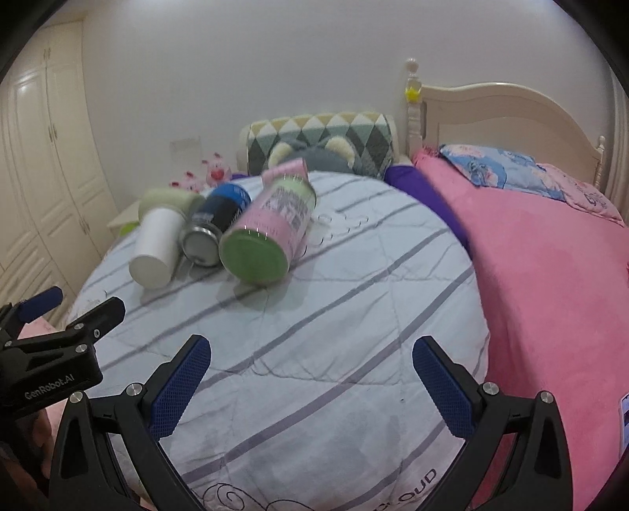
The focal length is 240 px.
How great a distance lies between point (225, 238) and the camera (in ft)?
0.64

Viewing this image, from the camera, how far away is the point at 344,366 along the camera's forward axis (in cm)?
15.0

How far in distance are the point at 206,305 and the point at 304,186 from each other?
170mm

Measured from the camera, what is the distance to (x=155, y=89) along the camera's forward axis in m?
0.94

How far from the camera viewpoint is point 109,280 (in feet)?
0.86

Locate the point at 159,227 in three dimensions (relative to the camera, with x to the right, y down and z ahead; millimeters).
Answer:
(-174, -48, 237)

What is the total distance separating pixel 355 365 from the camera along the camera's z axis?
150 mm

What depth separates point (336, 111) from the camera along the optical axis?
39.58 inches

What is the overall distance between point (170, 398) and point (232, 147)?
4.596 feet

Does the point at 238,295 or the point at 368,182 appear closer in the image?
the point at 238,295

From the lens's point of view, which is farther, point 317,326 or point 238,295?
point 238,295

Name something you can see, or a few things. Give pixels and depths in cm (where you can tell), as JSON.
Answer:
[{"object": "pink canister", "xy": [271, 232], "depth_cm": 19.4}, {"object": "pink bed", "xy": [551, 255]}]

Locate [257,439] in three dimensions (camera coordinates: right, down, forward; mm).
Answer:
(-32, 101, 116)

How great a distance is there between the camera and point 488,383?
2.45 inches

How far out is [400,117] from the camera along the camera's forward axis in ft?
3.17

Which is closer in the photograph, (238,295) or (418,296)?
(418,296)

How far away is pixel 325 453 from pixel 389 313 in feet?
0.37

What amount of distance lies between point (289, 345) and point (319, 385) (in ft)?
0.13
